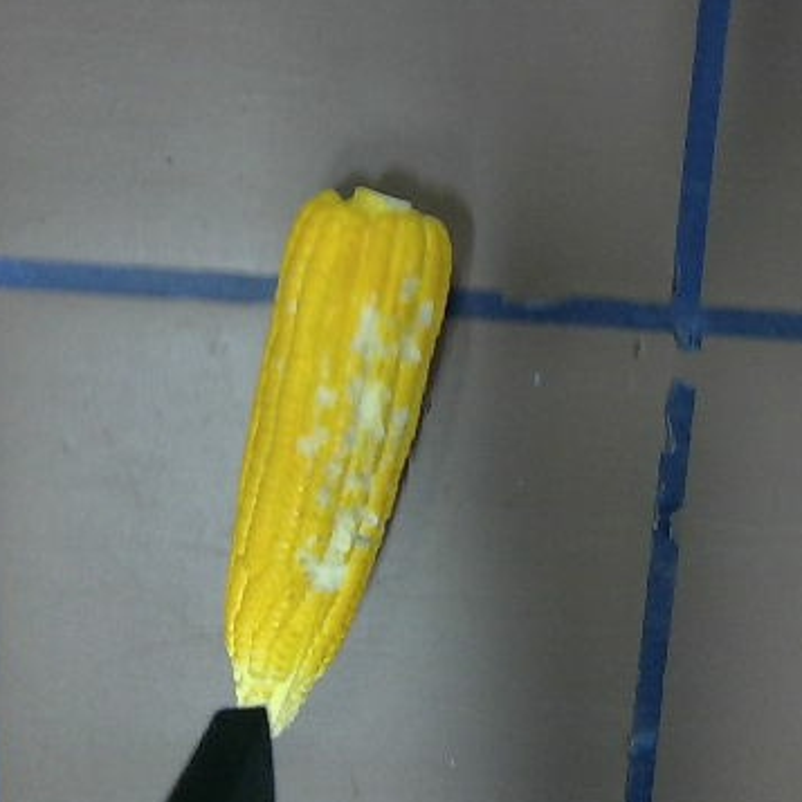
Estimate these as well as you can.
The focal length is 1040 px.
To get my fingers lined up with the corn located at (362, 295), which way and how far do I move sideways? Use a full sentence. With respect to the gripper tips, the lateral displacement of the corn located at (362, 295) is 53 mm left.
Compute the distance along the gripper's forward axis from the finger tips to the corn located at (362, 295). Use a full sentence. Depth-wise, along the approach, the corn located at (362, 295) lies in front of the fingers by 146 mm.
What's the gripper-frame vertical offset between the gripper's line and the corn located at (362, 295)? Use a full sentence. To line the gripper up with the corn located at (362, 295) in its own frame, it must move 58 mm up.
